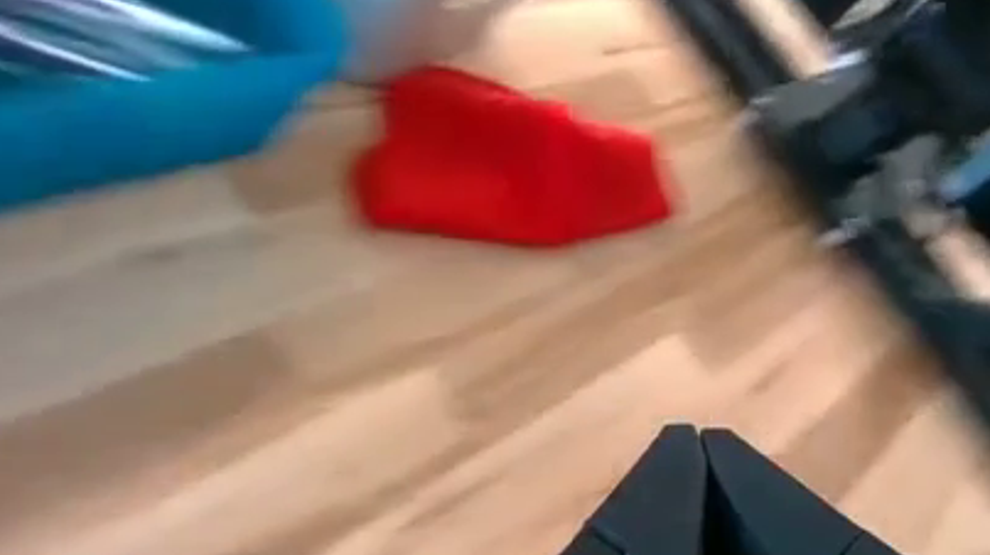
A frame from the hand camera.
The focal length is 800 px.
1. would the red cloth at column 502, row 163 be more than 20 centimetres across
nope
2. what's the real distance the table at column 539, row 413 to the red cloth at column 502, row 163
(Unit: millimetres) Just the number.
129
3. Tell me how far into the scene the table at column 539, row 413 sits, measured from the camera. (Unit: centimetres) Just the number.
36.6
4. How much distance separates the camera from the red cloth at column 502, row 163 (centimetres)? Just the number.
40.0
